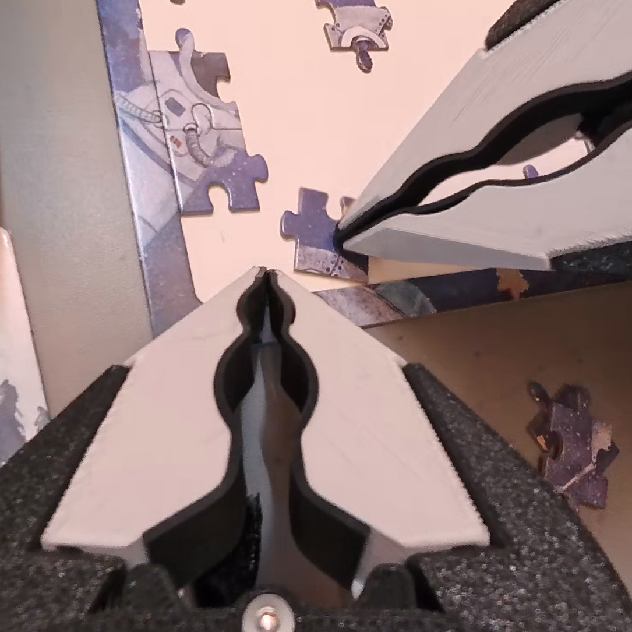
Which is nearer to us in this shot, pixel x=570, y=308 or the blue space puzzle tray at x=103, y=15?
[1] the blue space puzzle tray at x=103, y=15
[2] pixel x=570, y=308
[1] the blue space puzzle tray at x=103, y=15
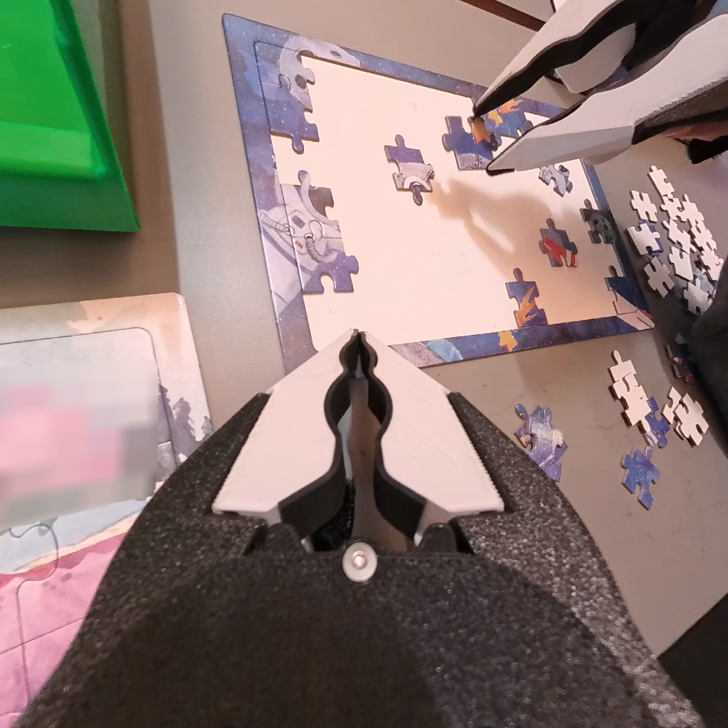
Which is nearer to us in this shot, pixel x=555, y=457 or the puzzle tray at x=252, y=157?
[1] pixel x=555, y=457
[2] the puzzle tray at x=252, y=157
[2] the puzzle tray at x=252, y=157
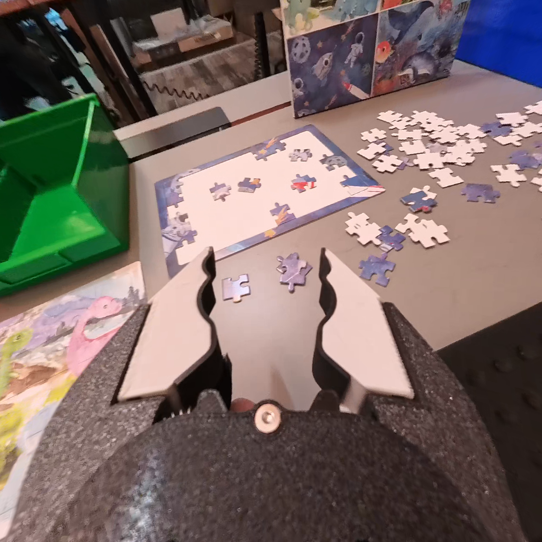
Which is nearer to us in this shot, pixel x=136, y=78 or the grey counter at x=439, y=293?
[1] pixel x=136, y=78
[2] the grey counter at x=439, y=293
[2] the grey counter at x=439, y=293
